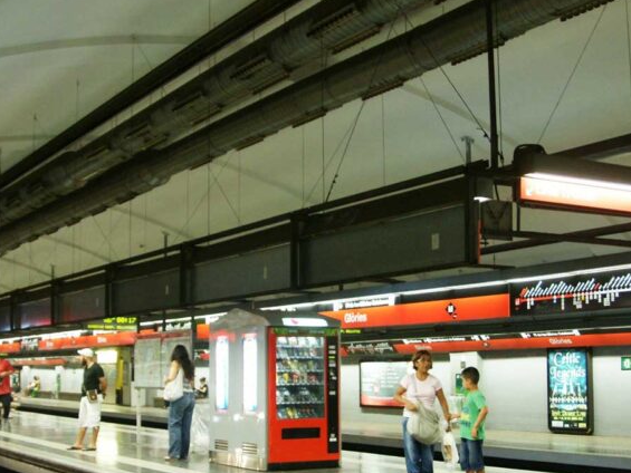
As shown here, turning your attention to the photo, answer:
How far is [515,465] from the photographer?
16.5 m

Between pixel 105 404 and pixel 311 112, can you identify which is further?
pixel 105 404

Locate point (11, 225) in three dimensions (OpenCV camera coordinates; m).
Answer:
(-6.04, -0.21, 18.61)

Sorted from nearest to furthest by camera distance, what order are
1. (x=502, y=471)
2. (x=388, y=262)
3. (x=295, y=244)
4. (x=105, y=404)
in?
(x=388, y=262)
(x=295, y=244)
(x=502, y=471)
(x=105, y=404)

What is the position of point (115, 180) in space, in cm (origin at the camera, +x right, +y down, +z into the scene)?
(-316, -89, 1478)

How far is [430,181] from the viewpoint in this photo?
8.24 metres

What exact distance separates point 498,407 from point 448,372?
4.71ft

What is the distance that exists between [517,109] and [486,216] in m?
4.97

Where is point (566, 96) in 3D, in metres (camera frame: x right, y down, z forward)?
(3.46, -1.93, 12.97)

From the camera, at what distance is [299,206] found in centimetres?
1922

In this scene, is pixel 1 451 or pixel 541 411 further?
pixel 541 411

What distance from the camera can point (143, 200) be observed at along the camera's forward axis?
21683 mm

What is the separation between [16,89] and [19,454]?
6.12m

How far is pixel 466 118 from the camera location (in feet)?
47.0

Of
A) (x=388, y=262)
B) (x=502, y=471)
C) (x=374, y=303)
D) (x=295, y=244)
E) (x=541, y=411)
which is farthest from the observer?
(x=541, y=411)

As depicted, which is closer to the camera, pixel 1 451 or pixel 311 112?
pixel 311 112

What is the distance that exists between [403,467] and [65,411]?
22864mm

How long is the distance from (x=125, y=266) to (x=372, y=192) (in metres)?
7.92

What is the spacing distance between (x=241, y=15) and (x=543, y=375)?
13.7 metres

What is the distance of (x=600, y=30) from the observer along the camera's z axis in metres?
11.2

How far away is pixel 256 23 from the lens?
403 inches

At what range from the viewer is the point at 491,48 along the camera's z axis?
6.91 meters

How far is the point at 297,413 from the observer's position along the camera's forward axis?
12623mm
